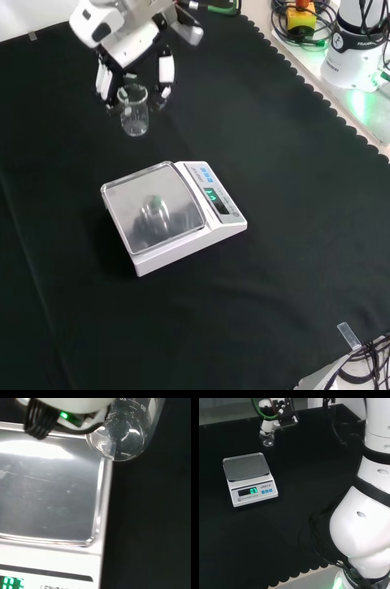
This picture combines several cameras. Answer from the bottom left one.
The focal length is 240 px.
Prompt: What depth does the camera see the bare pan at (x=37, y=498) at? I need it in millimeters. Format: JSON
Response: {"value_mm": 293}

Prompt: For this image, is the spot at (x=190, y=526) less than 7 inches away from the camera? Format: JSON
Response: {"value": false}

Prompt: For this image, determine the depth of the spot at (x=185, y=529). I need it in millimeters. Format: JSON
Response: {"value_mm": 312}

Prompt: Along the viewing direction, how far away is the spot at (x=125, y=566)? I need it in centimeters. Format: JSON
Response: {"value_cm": 29}

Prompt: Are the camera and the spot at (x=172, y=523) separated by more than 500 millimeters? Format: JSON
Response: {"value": false}

